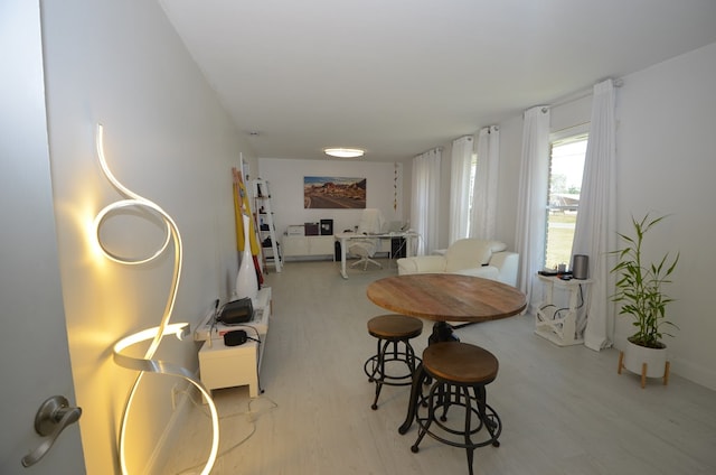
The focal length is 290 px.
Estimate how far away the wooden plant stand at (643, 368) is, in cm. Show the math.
Endpoints: (617, 365), (669, 376)
True size: about 38.2 cm
Size in pixels = sqrt((669 - 617)^2 + (376 - 365)^2) = 53 px
Depth = focal length * true size / size in pixels = 290 * 38.2 / 53 = 209.0 cm
